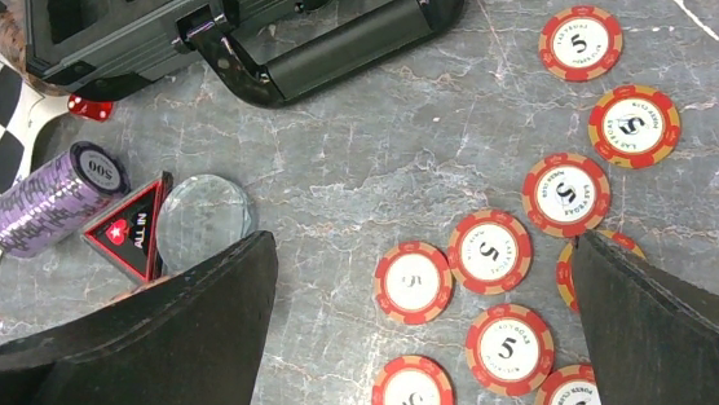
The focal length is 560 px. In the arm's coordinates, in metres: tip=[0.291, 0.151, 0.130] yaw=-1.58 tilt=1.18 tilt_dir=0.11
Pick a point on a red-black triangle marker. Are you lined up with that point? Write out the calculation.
Red-black triangle marker: at (118, 233)
Going straight down, the gripper lands at: (499, 280)
Offset right in the picture ≈ -0.222 m
Offset up in the picture ≈ 0.033 m
Picture right, in the arm's axes = (cos(yaw), sin(yaw)) = (cos(-1.58), sin(-1.58)) = (-0.009, -1.000)
Picture up, in the arm's axes = (-sin(yaw), cos(yaw)) = (1.000, -0.009)
Move = offset right × picture right + offset up × picture up = -0.222 × (-0.009, -1.000) + 0.033 × (1.000, -0.009) = (0.035, 0.222) m
New position = tip + move = (0.291, 0.151) + (0.035, 0.222) = (0.326, 0.373) m
Length of the move = √(0.035² + 0.222²) = 0.225 m
Lined up (within 0.02 m)? 0.225 ≥ 0.02, so no
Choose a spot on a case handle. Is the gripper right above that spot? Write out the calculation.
Case handle: at (269, 84)
Going straight down, the gripper lands at: (499, 280)
Offset right in the picture ≈ -0.117 m
Offset up in the picture ≈ 0.106 m
Picture right, in the arm's axes = (cos(yaw), sin(yaw)) = (cos(-1.58), sin(-1.58)) = (-0.009, -1.000)
Picture up, in the arm's axes = (-sin(yaw), cos(yaw)) = (1.000, -0.009)
Move = offset right × picture right + offset up × picture up = -0.117 × (-0.009, -1.000) + 0.106 × (1.000, -0.009) = (0.107, 0.116) m
New position = tip + move = (0.291, 0.151) + (0.107, 0.116) = (0.398, 0.267) m
Length of the move = √(0.107² + 0.116²) = 0.158 m
Lined up (within 0.02 m)? 0.158 ≥ 0.02, so no
